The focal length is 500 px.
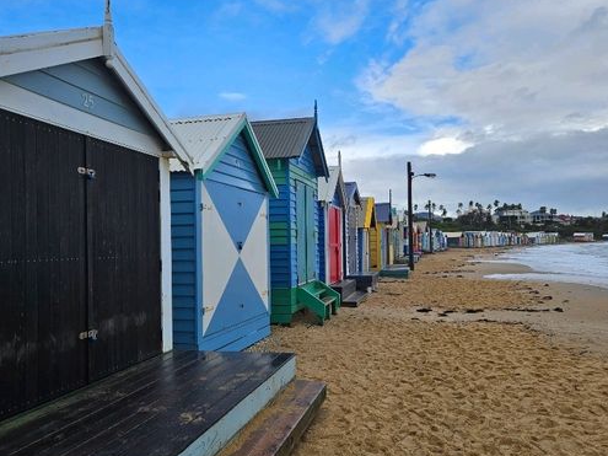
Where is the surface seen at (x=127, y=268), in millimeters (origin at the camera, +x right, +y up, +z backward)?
(-1619, -372, -4597)

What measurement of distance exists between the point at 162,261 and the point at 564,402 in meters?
4.48

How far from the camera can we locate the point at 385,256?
32.5m

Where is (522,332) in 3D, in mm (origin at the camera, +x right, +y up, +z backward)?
(4222, -2017, -9675)

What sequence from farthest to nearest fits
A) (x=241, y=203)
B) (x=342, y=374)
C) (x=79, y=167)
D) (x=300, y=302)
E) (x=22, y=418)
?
(x=300, y=302) → (x=241, y=203) → (x=342, y=374) → (x=79, y=167) → (x=22, y=418)

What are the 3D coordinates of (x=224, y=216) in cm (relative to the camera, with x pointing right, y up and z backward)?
(-113, 16, -711)

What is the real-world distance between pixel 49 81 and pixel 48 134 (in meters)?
0.40

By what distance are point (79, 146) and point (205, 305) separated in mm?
2998

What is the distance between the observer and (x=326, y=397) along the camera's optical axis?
538 centimetres

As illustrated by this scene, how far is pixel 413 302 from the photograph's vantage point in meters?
14.4

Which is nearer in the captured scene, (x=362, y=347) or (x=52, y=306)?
(x=52, y=306)

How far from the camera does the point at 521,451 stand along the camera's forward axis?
4059mm

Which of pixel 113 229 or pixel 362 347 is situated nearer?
pixel 113 229

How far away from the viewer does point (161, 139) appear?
17.2 feet

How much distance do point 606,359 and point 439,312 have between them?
17.3ft

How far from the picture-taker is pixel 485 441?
426 cm

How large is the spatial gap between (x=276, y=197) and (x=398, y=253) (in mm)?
34845

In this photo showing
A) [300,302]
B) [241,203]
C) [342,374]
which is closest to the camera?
[342,374]

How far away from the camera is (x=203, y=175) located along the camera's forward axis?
20.9 feet

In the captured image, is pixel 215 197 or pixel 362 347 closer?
pixel 215 197

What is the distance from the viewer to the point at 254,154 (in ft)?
26.5

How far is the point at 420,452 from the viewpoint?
4.04 meters

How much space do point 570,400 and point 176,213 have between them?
16.5ft
